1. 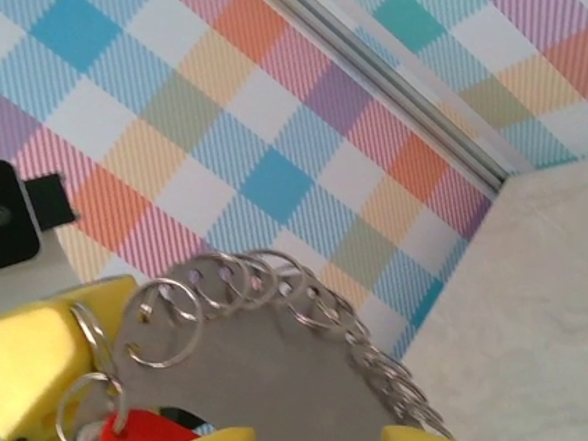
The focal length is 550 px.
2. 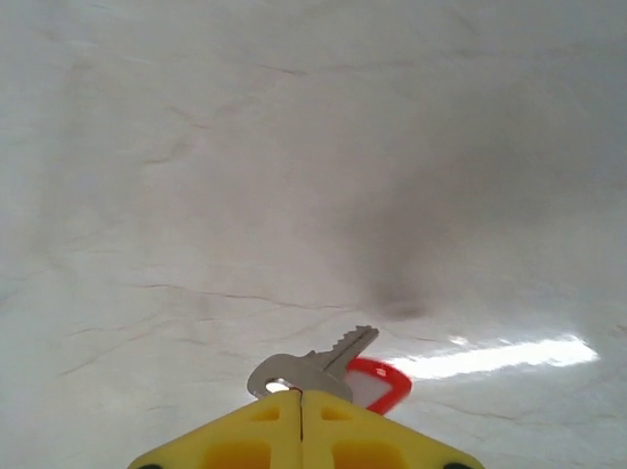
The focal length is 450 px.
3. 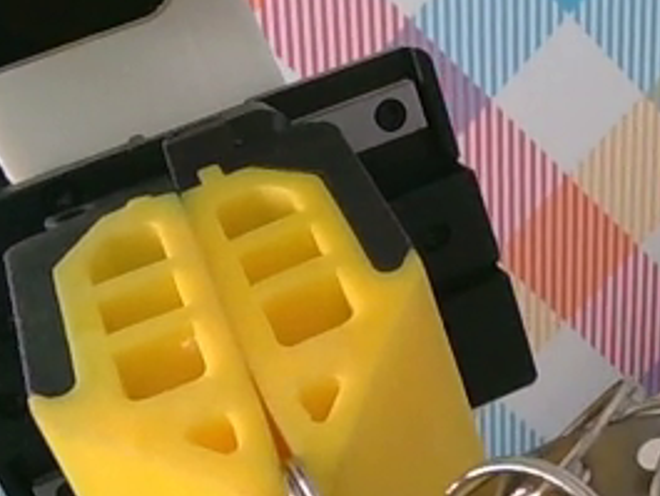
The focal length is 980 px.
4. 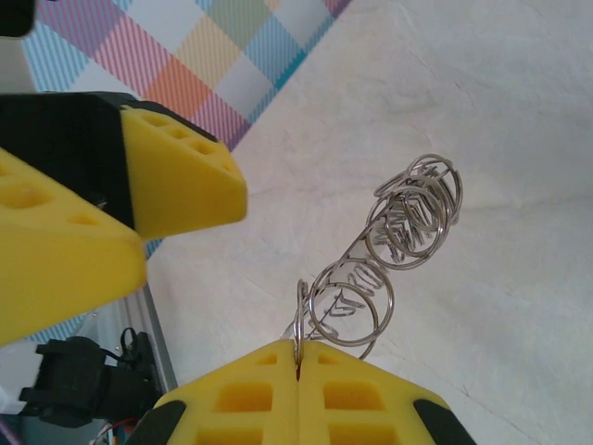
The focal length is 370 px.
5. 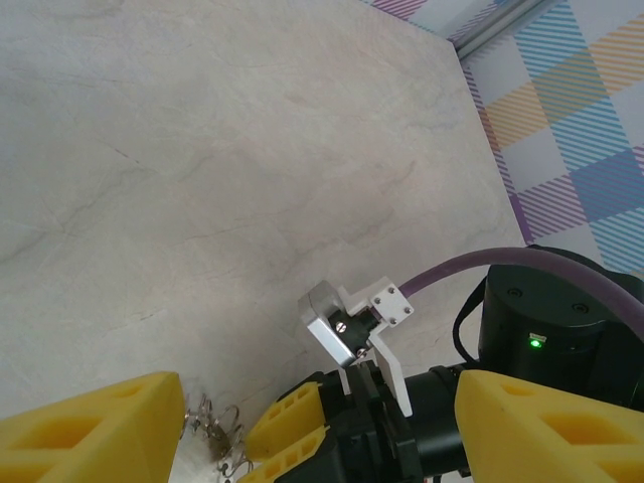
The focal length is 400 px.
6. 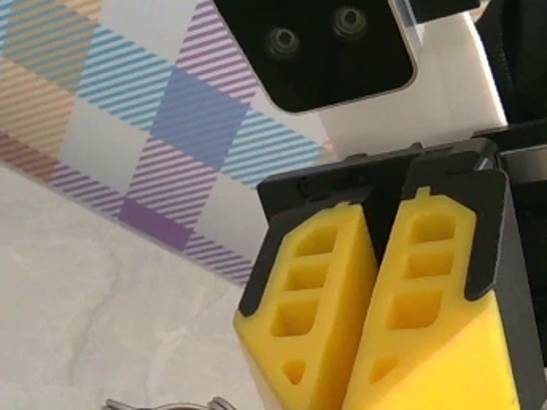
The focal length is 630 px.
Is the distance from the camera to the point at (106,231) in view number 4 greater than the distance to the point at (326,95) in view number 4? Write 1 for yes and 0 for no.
0
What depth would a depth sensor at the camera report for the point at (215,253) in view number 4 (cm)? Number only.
54.8
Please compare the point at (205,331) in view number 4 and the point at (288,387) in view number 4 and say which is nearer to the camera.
point at (288,387) in view number 4
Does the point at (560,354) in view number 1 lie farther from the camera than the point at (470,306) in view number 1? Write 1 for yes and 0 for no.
0
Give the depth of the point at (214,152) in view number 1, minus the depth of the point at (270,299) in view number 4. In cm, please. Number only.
37.8
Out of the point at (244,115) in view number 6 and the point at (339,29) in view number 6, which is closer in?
point at (339,29) in view number 6
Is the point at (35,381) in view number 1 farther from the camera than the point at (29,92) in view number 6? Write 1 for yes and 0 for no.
0
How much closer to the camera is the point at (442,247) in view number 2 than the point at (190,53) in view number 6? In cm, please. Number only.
52.5
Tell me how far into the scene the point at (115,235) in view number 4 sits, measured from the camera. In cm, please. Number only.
8.1
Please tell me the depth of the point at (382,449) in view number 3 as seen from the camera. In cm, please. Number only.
10.7
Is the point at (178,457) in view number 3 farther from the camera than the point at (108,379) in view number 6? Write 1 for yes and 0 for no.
0
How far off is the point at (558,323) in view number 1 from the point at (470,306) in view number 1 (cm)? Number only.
16.3
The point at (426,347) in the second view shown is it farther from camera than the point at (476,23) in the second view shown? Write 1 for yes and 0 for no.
1
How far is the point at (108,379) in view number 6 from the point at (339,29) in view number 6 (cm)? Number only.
44.9
